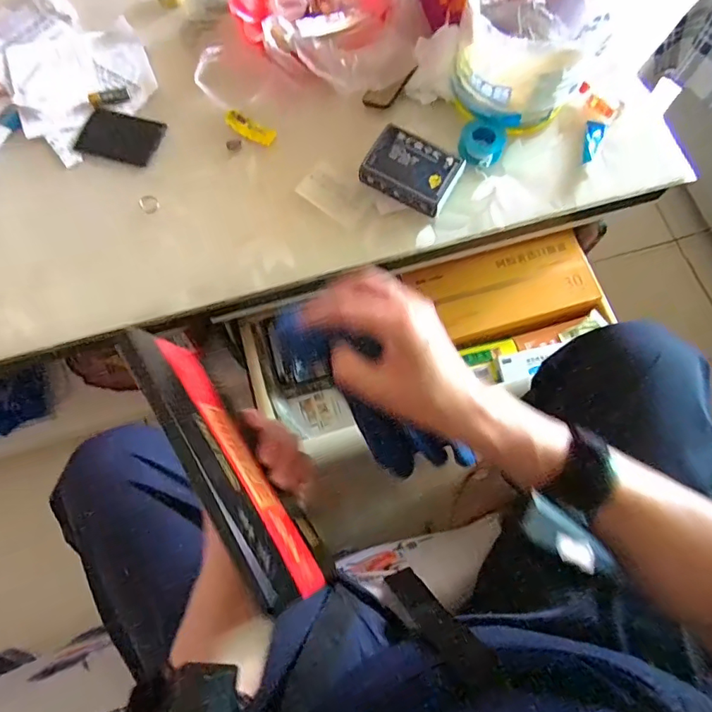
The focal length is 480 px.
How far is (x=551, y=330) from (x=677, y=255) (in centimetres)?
62.2

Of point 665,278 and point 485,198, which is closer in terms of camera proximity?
point 485,198

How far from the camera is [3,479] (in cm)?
99.7

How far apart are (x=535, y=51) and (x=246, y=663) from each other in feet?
1.942

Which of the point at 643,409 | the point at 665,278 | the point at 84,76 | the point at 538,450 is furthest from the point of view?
the point at 665,278

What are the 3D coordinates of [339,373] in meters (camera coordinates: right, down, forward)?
(-0.011, 0.012, 0.332)

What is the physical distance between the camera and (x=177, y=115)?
23.50 inches

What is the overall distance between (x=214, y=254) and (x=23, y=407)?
1.491 feet

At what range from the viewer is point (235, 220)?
1.848 ft

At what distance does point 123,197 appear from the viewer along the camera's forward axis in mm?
567

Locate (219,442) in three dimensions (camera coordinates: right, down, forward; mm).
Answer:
(-88, 55, 311)

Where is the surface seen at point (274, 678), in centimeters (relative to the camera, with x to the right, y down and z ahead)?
(-6.3, 25.1, 37.6)

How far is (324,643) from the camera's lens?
41.6 centimetres

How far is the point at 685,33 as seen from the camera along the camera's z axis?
89.8 cm

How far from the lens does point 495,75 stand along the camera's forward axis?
528 millimetres

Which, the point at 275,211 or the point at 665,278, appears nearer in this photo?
the point at 275,211

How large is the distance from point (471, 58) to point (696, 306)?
897mm

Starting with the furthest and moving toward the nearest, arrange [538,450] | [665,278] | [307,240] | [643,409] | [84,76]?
[665,278] > [84,76] > [307,240] > [643,409] > [538,450]

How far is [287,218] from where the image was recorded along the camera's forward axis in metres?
0.560

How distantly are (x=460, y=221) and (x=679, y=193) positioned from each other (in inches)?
31.22

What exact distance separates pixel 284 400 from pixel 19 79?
0.529 m

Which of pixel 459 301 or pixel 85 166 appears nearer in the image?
pixel 85 166

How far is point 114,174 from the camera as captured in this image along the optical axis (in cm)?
57.5
